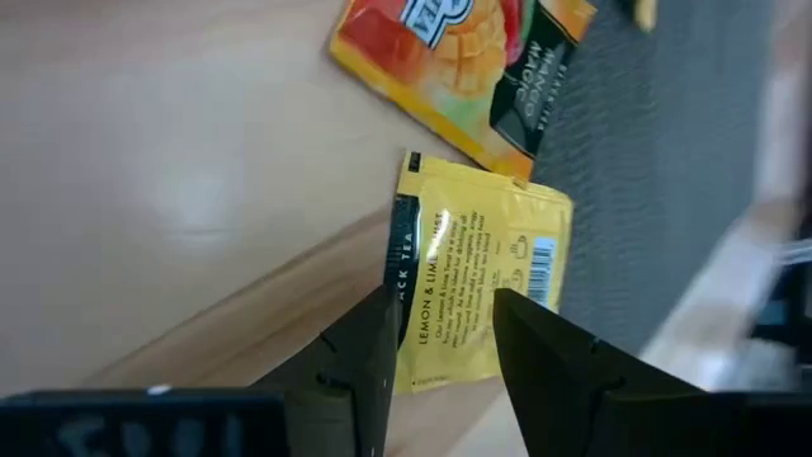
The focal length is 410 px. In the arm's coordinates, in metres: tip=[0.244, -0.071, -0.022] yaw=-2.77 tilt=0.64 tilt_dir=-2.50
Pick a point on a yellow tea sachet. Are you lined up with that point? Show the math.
Yellow tea sachet: pixel (480, 282)
Where the gripper would land if it went straight down: (433, 297)
Offset right in the picture ≈ 0.017 m
Offset up in the picture ≈ 0.002 m
Picture right, in the arm's axes = (cos(yaw), sin(yaw)) = (cos(-2.77), sin(-2.77)) = (-0.932, -0.363)
Picture up, in the arm's axes = (-sin(yaw), cos(yaw)) = (0.363, -0.932)
Move = offset right × picture right + offset up × picture up = 0.017 × (-0.932, -0.363) + 0.002 × (0.363, -0.932) = (-0.015, -0.008) m
Target = tip + move = (0.244, -0.071) + (-0.015, -0.008) = (0.229, -0.079) m
Distance to move = √((-0.015)² + (-0.008)²) = 0.017 m
Lined up (within 0.02 m)? 0.017 < 0.02, so yes
